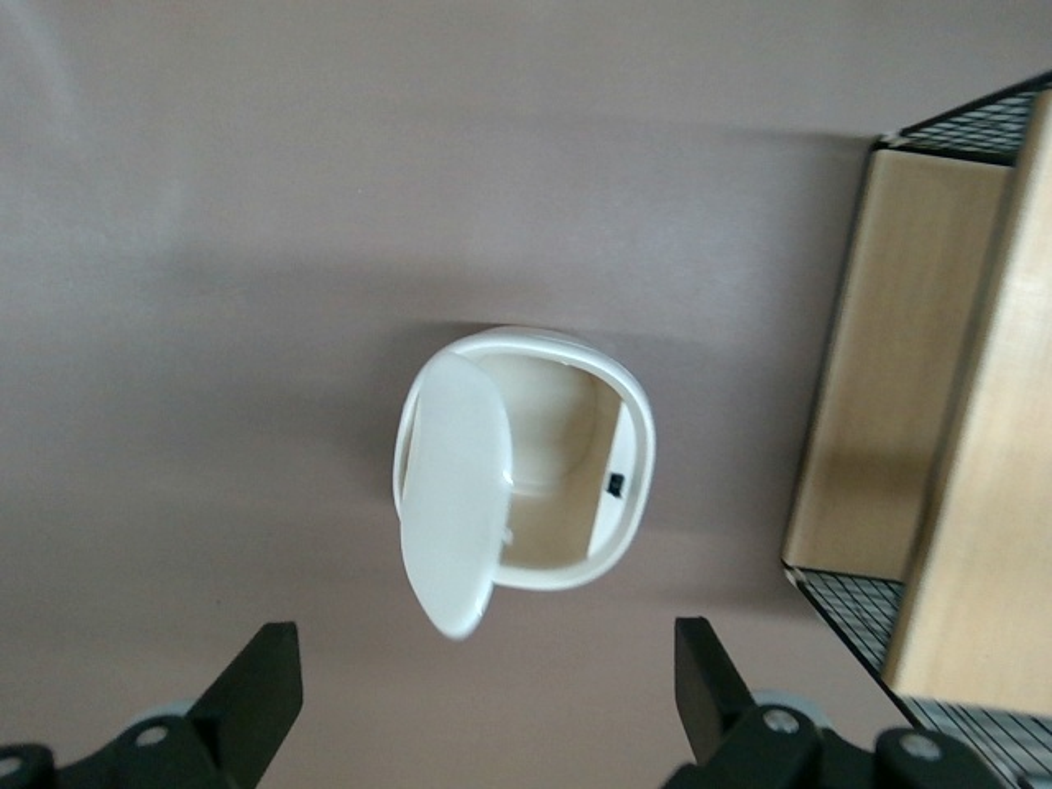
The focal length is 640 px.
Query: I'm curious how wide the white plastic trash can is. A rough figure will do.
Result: About 14 cm
